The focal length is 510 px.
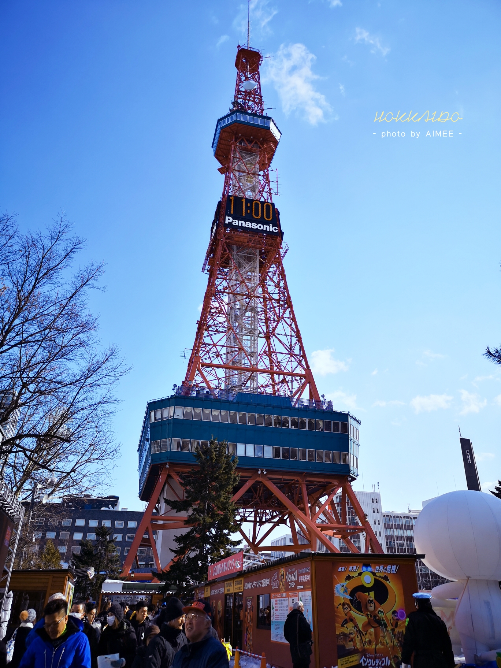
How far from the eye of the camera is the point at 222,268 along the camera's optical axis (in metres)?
65.7

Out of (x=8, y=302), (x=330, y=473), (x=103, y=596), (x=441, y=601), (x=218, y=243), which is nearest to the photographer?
(x=8, y=302)

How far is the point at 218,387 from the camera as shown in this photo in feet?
182

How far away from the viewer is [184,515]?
53.9 metres

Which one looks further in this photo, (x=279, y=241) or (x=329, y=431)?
(x=279, y=241)

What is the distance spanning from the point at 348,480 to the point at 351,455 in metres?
2.81

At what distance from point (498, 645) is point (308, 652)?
5.95 meters

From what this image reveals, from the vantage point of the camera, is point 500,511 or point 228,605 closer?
point 500,511

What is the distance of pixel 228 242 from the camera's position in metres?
64.6

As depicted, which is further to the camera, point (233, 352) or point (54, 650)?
point (233, 352)

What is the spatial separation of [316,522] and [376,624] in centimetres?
4017

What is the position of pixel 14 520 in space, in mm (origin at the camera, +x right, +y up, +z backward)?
(-7097, -5613, -15289)

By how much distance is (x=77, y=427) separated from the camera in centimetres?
1772

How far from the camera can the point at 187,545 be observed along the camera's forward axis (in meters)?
31.5

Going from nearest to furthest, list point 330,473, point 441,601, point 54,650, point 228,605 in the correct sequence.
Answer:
point 54,650 < point 441,601 < point 228,605 < point 330,473

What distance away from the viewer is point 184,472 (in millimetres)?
50500

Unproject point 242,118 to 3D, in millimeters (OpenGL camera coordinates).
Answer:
(-1049, 30051, -71125)

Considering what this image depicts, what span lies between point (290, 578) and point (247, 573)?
4.10 m

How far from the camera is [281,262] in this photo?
64875 millimetres

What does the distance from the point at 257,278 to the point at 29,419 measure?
45139 mm

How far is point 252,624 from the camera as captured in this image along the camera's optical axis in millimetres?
17375

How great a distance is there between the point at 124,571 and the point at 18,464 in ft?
76.5

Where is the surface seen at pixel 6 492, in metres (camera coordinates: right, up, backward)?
(-6.81, -4.41, -14.22)
